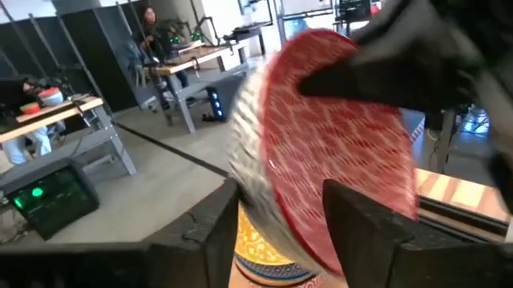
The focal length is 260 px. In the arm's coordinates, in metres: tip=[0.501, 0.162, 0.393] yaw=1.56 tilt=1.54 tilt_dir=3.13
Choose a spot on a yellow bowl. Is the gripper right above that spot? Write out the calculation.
Yellow bowl: pixel (268, 260)
Going straight down, the gripper lands at: (282, 191)
Error right in the picture ≈ -0.026 m
Error up in the picture ≈ 0.089 m (measured parallel to the ground, though from here the point appears below the landing spot)
Picture right, in the arm's axes = (cos(yaw), sin(yaw)) = (cos(1.56), sin(1.56)) = (0.011, 1.000)
Picture up, in the arm's axes = (-sin(yaw), cos(yaw)) = (-1.000, 0.011)
Move = error right · picture right + error up · picture up = -0.026 · (0.011, 1.000) + 0.089 · (-1.000, 0.011) = (-0.089, -0.025) m
Goal = tip + move = (0.501, 0.162) + (-0.089, -0.025) = (0.412, 0.137) m
Distance to move = √((-0.089)² + (-0.025)²) = 0.092 m
Lined up (within 0.02 m)? 0.092 ≥ 0.02, so no
